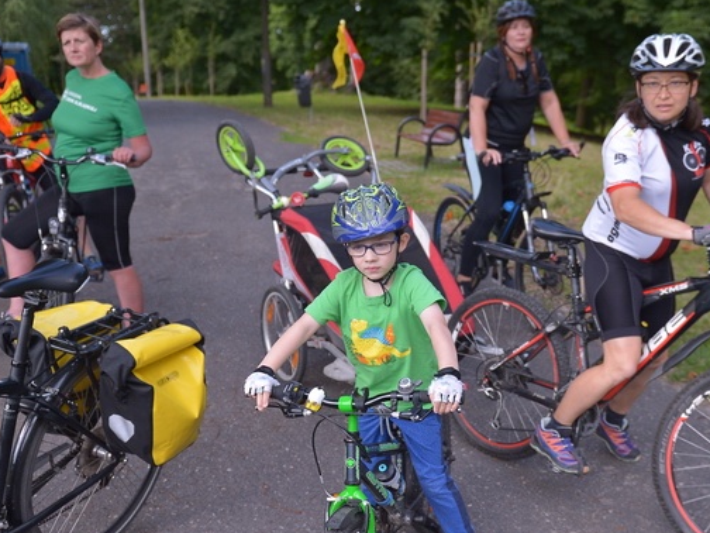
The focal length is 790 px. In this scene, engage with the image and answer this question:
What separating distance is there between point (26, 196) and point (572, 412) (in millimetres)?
5322

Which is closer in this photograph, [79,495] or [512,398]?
[79,495]

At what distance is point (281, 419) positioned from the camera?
483 cm

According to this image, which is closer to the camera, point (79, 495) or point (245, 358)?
point (79, 495)

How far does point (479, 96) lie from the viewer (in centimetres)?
596

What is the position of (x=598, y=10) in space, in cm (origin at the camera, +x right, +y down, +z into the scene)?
(689, -720, 2247)

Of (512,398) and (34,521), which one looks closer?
(34,521)

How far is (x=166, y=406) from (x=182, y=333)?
1.06 feet

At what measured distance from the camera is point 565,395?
3764 millimetres

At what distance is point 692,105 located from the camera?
3.54 meters

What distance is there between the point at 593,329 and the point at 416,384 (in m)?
1.69

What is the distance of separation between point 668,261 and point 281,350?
2028 mm

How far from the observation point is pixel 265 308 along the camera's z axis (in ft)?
18.0

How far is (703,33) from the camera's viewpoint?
19.9 meters

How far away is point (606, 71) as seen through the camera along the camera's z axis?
27487 millimetres

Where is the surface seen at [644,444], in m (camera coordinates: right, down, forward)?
(1.68, 1.03, 4.43)

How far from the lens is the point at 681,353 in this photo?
3.49 m

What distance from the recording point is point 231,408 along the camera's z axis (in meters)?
4.96

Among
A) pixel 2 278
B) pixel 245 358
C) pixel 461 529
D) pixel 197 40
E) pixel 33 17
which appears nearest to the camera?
pixel 461 529

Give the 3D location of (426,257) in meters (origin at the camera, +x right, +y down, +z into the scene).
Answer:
(0.40, -0.05, 4.40)

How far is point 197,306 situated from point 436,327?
4.31 m

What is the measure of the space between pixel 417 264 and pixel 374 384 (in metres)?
1.44

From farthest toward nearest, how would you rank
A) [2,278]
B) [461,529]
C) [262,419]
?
1. [262,419]
2. [2,278]
3. [461,529]
